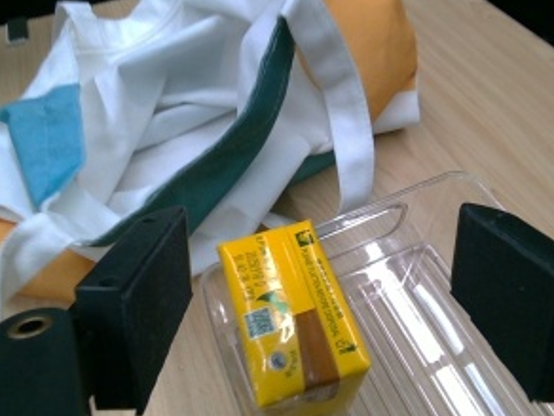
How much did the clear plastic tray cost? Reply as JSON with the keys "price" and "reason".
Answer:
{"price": null, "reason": "The photo can't show what the tray cost."}
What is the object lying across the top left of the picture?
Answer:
It is a crumpled piece of fabric, possibly a bag, in white, green, blue and orange.
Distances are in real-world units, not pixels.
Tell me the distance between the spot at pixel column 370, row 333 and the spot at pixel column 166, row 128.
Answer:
227 mm
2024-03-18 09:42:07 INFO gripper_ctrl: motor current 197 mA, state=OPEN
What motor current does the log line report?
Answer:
197 mA
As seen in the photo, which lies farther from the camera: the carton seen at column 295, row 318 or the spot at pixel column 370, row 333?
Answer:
the spot at pixel column 370, row 333
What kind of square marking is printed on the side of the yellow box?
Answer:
A QR code
